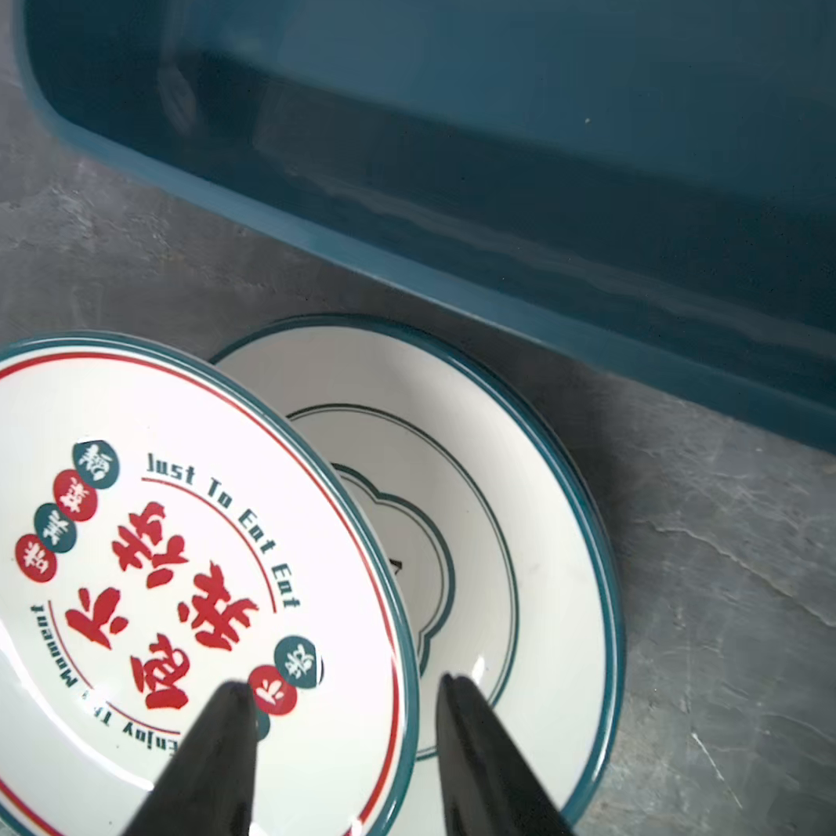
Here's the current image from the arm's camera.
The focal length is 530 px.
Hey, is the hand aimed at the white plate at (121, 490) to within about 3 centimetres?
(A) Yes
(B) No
B
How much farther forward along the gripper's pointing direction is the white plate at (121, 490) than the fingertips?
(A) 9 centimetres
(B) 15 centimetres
A
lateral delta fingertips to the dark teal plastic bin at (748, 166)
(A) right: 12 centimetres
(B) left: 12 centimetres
A
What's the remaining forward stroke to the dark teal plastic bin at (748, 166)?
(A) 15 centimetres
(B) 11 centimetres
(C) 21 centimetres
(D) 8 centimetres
B
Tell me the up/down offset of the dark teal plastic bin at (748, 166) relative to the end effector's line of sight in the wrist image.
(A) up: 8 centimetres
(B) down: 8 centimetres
A
